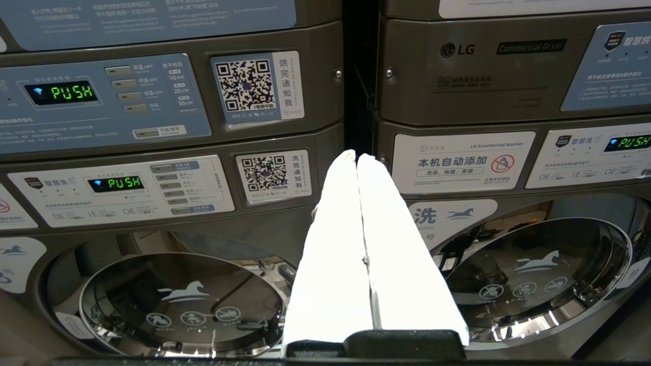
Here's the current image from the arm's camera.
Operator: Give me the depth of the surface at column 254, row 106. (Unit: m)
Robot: 0.411m
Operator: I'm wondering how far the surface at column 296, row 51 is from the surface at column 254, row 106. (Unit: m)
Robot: 0.085m
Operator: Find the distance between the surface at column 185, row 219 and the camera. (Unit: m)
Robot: 0.513m
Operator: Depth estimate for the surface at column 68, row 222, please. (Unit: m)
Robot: 0.500m
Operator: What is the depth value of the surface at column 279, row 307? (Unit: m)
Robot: 0.735m
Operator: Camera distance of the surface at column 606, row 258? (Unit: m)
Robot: 0.689m
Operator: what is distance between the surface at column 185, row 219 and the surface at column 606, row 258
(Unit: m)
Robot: 0.831m
